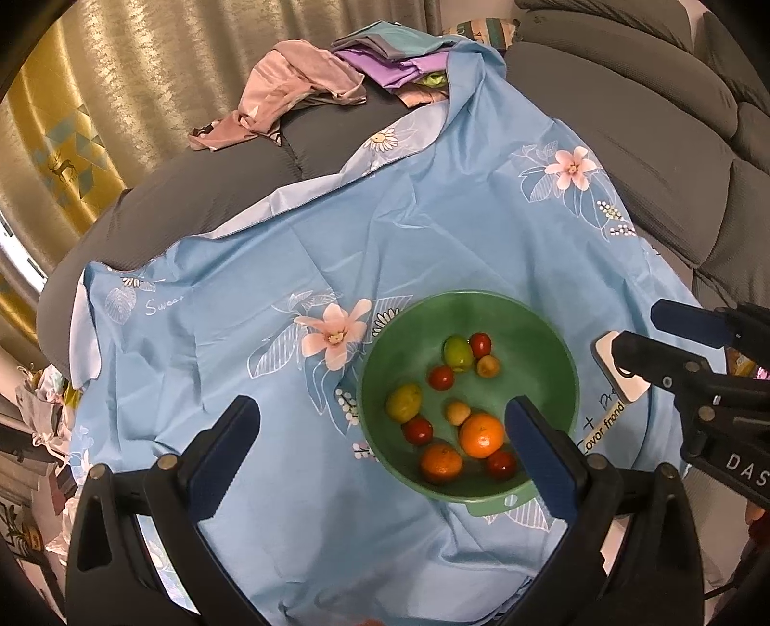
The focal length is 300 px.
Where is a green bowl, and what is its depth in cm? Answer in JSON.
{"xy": [538, 366], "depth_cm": 28.5}
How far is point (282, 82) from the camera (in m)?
0.406
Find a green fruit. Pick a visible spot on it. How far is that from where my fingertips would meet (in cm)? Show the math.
Where the fingertips would meet: pixel (385, 391), depth ≈ 13.1 cm
Green fruit: pixel (402, 405), depth ≈ 28.8 cm
Forward = object depth − fingertip depth = 28.8 − 13.1 = 15.7 cm
Right of the fingertips ≈ 1.7 cm
Down from the fingertips ≈ 5.7 cm
Total distance = √(forward² + right² + down²) = √(15.7² + 1.7² + 5.7²) = 16.8 cm
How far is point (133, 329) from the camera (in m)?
0.414
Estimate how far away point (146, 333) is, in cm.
42.3
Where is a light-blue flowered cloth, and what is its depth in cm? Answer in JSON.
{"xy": [477, 192], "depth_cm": 52.7}
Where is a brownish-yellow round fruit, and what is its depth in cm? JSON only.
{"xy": [458, 411], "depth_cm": 28.4}
